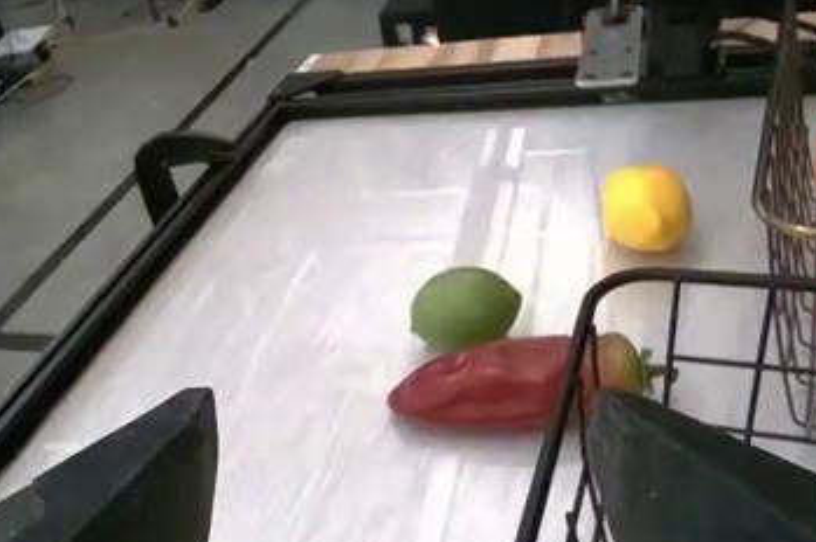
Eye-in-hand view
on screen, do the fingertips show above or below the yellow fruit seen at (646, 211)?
Below.

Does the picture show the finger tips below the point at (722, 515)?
No.

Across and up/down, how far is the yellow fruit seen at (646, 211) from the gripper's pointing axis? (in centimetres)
Right 17.7 cm, down 5.2 cm.

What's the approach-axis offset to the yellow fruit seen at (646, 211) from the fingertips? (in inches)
About 13.7 in.

